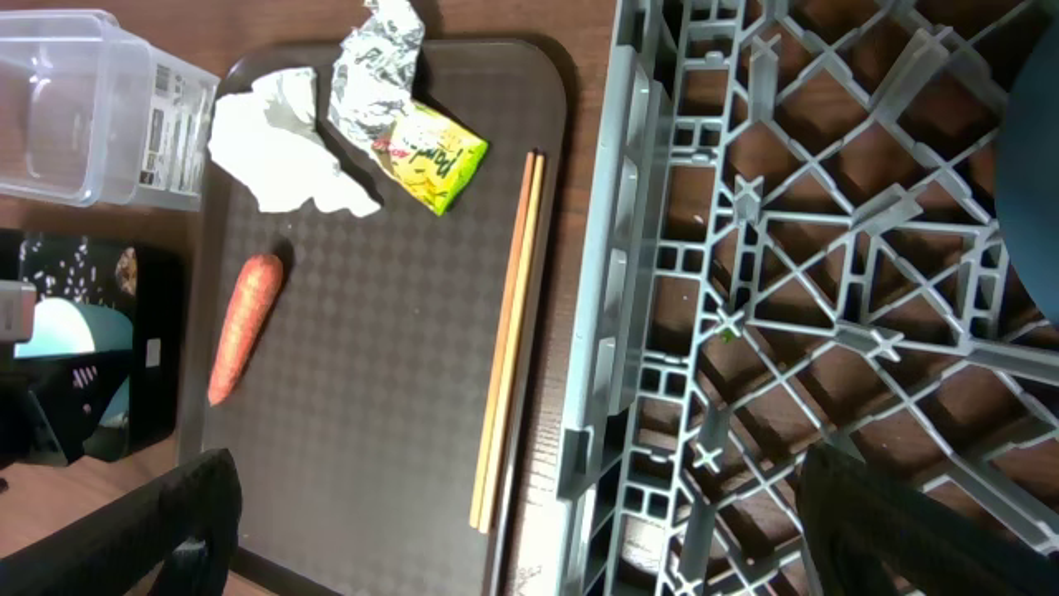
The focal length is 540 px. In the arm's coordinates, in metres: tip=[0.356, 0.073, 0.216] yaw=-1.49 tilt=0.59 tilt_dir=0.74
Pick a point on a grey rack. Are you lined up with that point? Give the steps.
Grey rack: pixel (631, 374)
Going straight down, the gripper lands at: (675, 371)
Gap right in the image ≈ -0.021 m
Gap up in the image ≈ -0.001 m
Image right, in the arm's axes = (cos(yaw), sin(yaw)) = (cos(-1.49), sin(-1.49)) = (0.081, -0.997)
Image up, in the arm's axes = (-sin(yaw), cos(yaw)) = (0.997, 0.081)
Move = gap right · image right + gap up · image up = -0.021 · (0.081, -0.997) + (-0.001) · (0.997, 0.081) = (-0.003, 0.021) m
New position = tip + move = (0.356, 0.073) + (-0.003, 0.021) = (0.353, 0.094) m
Length of the move = √((-0.003)² + 0.021²) = 0.021 m
Lined up (within 0.02 m)? 0.021 ≥ 0.02, so no
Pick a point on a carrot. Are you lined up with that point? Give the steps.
Carrot: pixel (258, 282)
Going straight down, the gripper lands at: (675, 371)
Gap right in the image ≈ -0.292 m
Gap up in the image ≈ 0.054 m
Image right, in the arm's axes = (cos(yaw), sin(yaw)) = (cos(-1.49), sin(-1.49)) = (0.081, -0.997)
Image up, in the arm's axes = (-sin(yaw), cos(yaw)) = (0.997, 0.081)
Move = gap right · image right + gap up · image up = -0.292 · (0.081, -0.997) + 0.054 · (0.997, 0.081) = (0.030, 0.295) m
New position = tip + move = (0.356, 0.073) + (0.030, 0.295) = (0.386, 0.368) m
Length of the move = √(0.030² + 0.295²) = 0.297 m
Lined up (within 0.02 m)? 0.297 ≥ 0.02, so no
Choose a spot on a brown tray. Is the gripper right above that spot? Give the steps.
Brown tray: pixel (348, 422)
Going straight down, the gripper lands at: (675, 371)
Gap right in the image ≈ -0.231 m
Gap up in the image ≈ -0.049 m
Image right, in the arm's axes = (cos(yaw), sin(yaw)) = (cos(-1.49), sin(-1.49)) = (0.081, -0.997)
Image up, in the arm's axes = (-sin(yaw), cos(yaw)) = (0.997, 0.081)
Move = gap right · image right + gap up · image up = -0.231 · (0.081, -0.997) + (-0.049) · (0.997, 0.081) = (-0.068, 0.226) m
New position = tip + move = (0.356, 0.073) + (-0.068, 0.226) = (0.288, 0.299) m
Length of the move = √((-0.068)² + 0.226²) = 0.236 m
Lined up (within 0.02 m)? 0.236 ≥ 0.02, so no
